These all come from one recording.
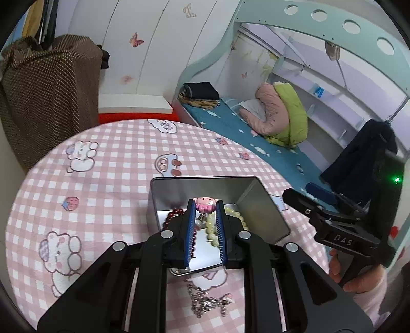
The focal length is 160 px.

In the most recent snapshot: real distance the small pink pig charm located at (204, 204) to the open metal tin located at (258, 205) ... 11.0cm.
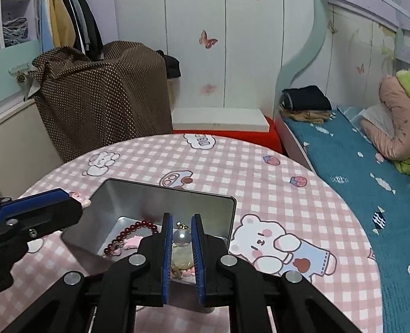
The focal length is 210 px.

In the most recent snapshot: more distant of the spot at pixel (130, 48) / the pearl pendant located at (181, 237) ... The spot at pixel (130, 48).
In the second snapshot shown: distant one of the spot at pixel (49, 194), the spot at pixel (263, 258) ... The spot at pixel (263, 258).
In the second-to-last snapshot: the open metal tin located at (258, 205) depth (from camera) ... 20.4cm.
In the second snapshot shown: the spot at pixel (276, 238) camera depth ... 23.3cm.
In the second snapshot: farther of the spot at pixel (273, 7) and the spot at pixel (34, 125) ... The spot at pixel (273, 7).
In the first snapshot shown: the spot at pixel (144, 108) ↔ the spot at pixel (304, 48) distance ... 195.8cm.
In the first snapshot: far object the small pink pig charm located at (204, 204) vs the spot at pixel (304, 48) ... The spot at pixel (304, 48).
